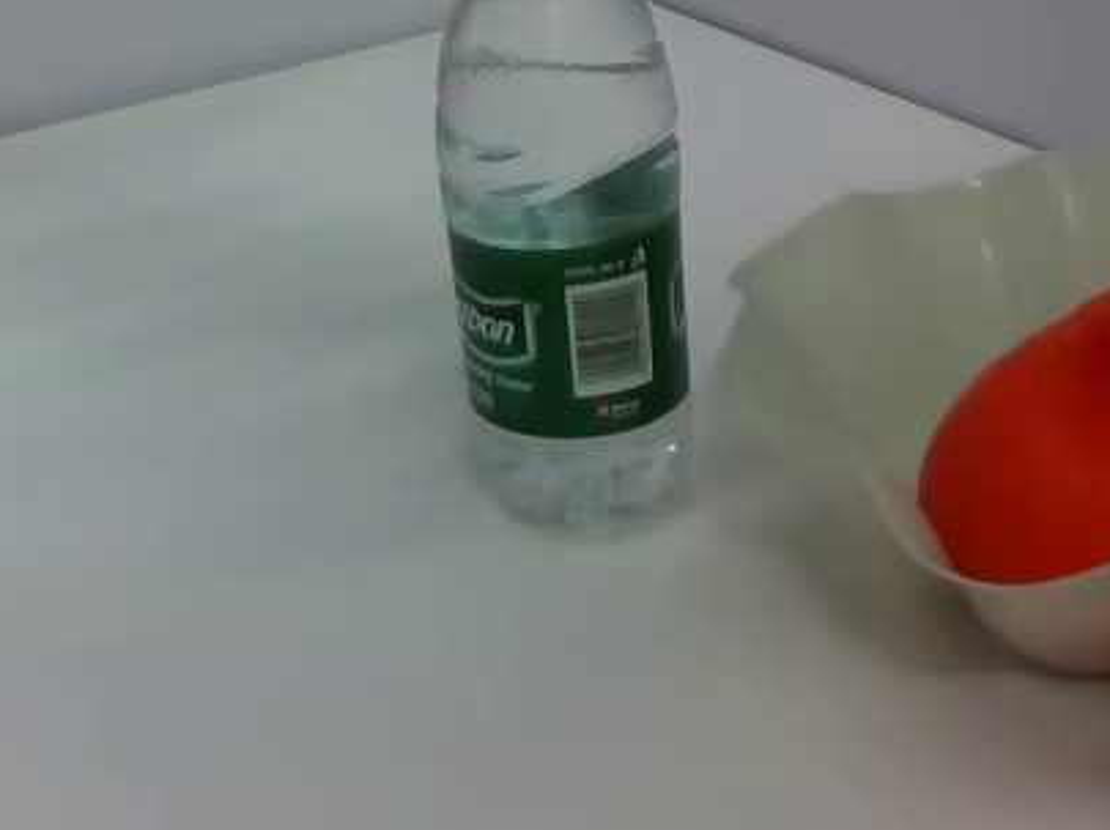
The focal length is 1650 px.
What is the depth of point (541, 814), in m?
0.352
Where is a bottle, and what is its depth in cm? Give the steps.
Position in the image: (560, 113)
Endpoints: (443, 173), (678, 162)
Size in the image = √((678 - 443)² + (173 - 162)²) = 235 px
Physical size ≈ 5.7 cm
Distance = focal length × physical size / size in the image = 1650 × 5.7 / 235 = 40.0 cm
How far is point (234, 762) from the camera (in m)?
0.380
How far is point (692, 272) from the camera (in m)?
0.582
